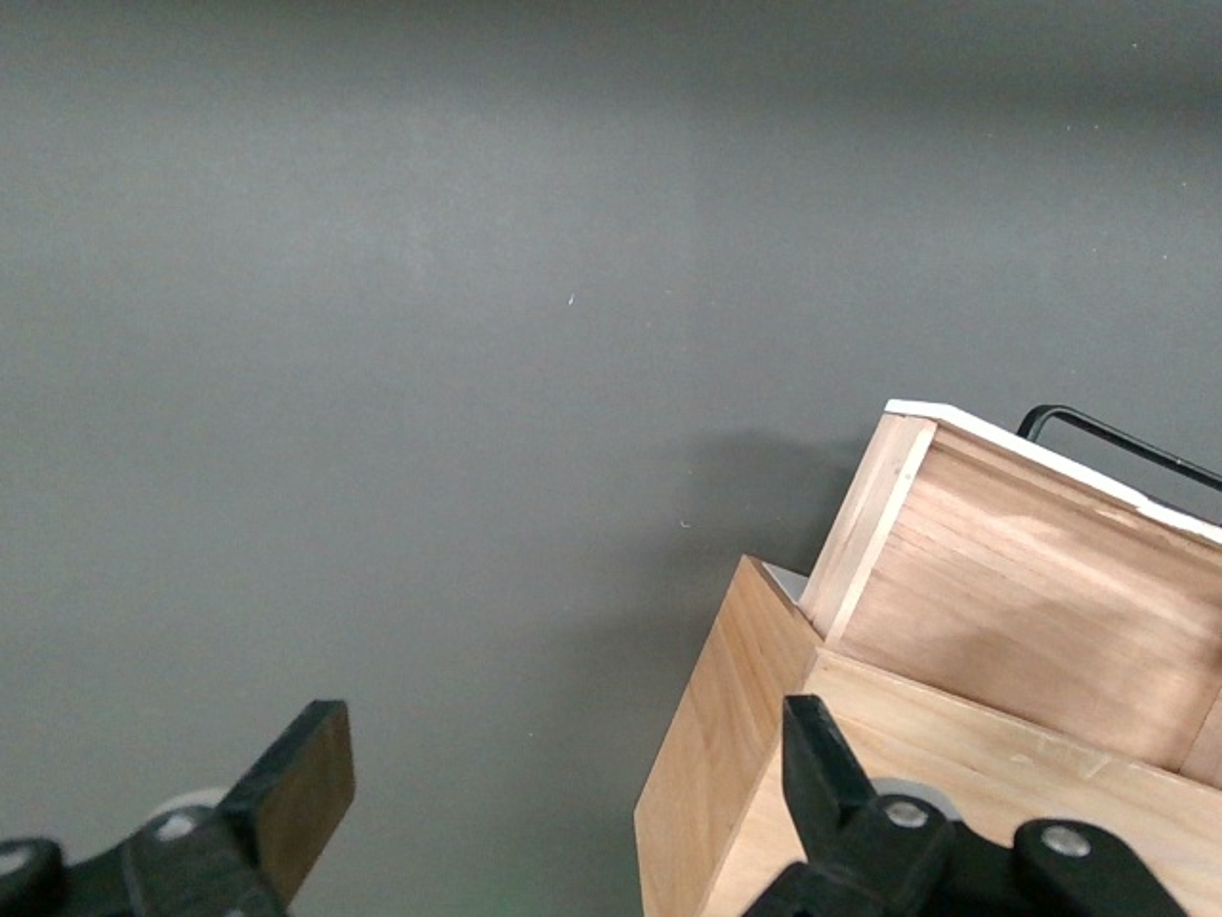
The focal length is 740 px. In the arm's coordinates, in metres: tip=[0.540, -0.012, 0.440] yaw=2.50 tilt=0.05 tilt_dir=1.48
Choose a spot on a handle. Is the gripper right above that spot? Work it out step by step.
Handle: at (1045, 411)
Where the gripper would land: (590, 471)
Offset right in the image: about 0.286 m
Offset up in the image: about 0.052 m
Image right, in the arm's axes = (cos(yaw), sin(yaw)) = (cos(2.50), sin(2.50)) = (-0.801, 0.598)
Image up, in the arm's axes = (-sin(yaw), cos(yaw)) = (-0.598, -0.801)
Move = offset right * image right + offset up * image up = 0.286 * (-0.801, 0.598) + 0.052 * (-0.598, -0.801) = (-0.260, 0.129) m
Target = tip + move = (0.540, -0.012) + (-0.260, 0.129) = (0.280, 0.117) m
Distance to move = sqrt((-0.260)^2 + 0.129^2) = 0.290 m
Lined up (within 0.02 m)? 0.290 >= 0.02, so no
